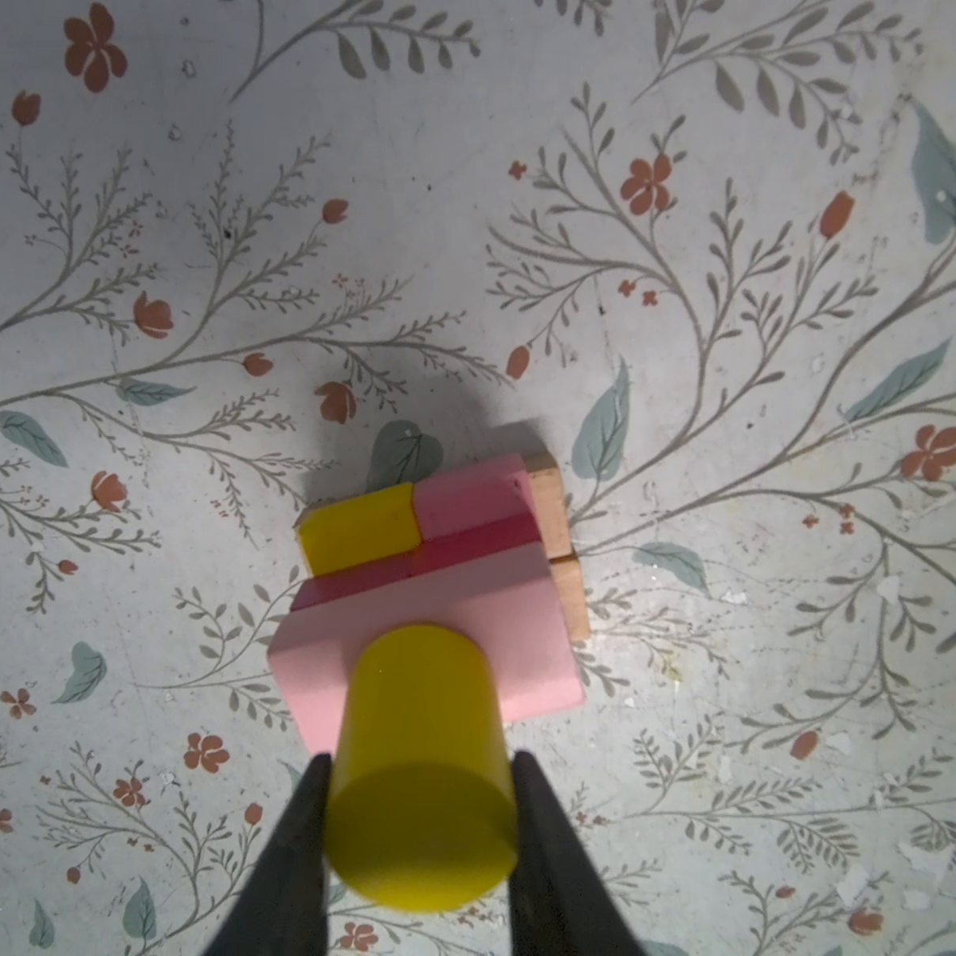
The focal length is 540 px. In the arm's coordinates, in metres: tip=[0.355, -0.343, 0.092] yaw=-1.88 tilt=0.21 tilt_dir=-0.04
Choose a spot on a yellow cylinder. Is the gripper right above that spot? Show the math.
Yellow cylinder: pixel (419, 835)
Going straight down, the gripper lands at: (414, 789)
Offset right in the picture ≈ 0.002 m
Offset up in the picture ≈ 0.007 m, ignoring height (the point only appears below the landing spot because of the viewpoint)
Picture right, in the arm's axes = (cos(yaw), sin(yaw)) = (cos(-1.88), sin(-1.88)) = (-0.304, -0.953)
Picture up, in the arm's axes = (-sin(yaw), cos(yaw)) = (0.953, -0.304)
Move = offset right × picture right + offset up × picture up = 0.002 × (-0.304, -0.953) + 0.007 × (0.953, -0.304) = (0.006, -0.004) m
Target = tip + move = (0.355, -0.343) + (0.006, -0.004) = (0.361, -0.347) m
Length of the move = √(0.006² + (-0.004)²) = 0.007 m
Lined up (within 0.02 m)? 0.007 < 0.02, so yes
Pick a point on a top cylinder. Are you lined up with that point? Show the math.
Top cylinder: pixel (415, 738)
Going straight down, the gripper lands at: (414, 789)
Offset right in the picture ≈ 0.001 m
Offset up in the picture ≈ 0.018 m
Picture right, in the arm's axes = (cos(yaw), sin(yaw)) = (cos(-1.88), sin(-1.88)) = (-0.304, -0.953)
Picture up, in the arm's axes = (-sin(yaw), cos(yaw)) = (0.953, -0.304)
Move = offset right × picture right + offset up × picture up = 0.001 × (-0.304, -0.953) + 0.018 × (0.953, -0.304) = (0.017, -0.006) m
Target = tip + move = (0.355, -0.343) + (0.017, -0.006) = (0.372, -0.349) m
Length of the move = √(0.017² + (-0.006)²) = 0.018 m
Lined up (within 0.02 m)? 0.018 < 0.02, so yes
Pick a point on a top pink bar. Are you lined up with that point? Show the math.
Top pink bar: pixel (523, 646)
Going straight down, the gripper lands at: (414, 789)
Offset right in the picture ≈ 0.021 m
Offset up in the picture ≈ 0.017 m
Picture right, in the arm's axes = (cos(yaw), sin(yaw)) = (cos(-1.88), sin(-1.88)) = (-0.304, -0.953)
Picture up, in the arm's axes = (-sin(yaw), cos(yaw)) = (0.953, -0.304)
Move = offset right × picture right + offset up × picture up = 0.021 × (-0.304, -0.953) + 0.017 × (0.953, -0.304) = (0.010, -0.025) m
Target = tip + move = (0.355, -0.343) + (0.010, -0.025) = (0.365, -0.368) m
Length of the move = √(0.010² + (-0.025)²) = 0.027 m
Lined up (within 0.02 m)? 0.027 ≥ 0.02, so no
